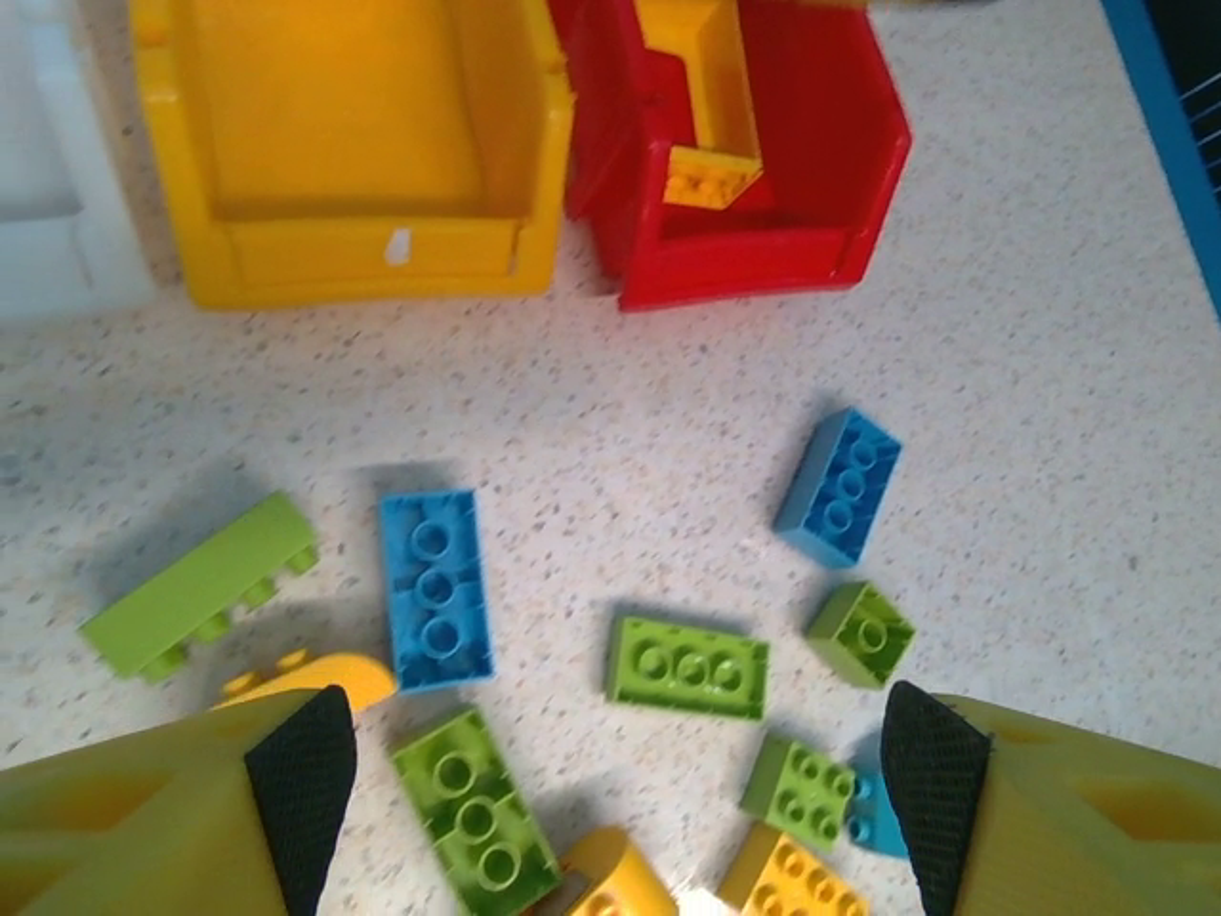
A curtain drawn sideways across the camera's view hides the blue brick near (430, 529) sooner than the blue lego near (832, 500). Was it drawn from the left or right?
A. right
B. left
B
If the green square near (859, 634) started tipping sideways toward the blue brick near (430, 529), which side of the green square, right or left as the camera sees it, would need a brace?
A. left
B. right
A
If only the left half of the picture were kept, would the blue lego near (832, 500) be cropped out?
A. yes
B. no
A
